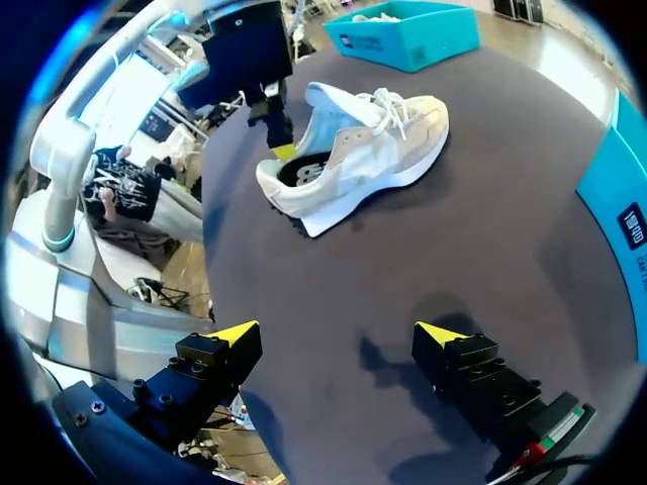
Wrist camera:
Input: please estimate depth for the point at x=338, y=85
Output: That's 430 mm.
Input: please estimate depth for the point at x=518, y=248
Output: That's 185 mm.
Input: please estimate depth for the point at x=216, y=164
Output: That's 574 mm.
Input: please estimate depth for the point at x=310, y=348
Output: That's 262 mm.
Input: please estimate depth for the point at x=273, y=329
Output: That's 296 mm.
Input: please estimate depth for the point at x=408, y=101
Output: That's 216 mm.
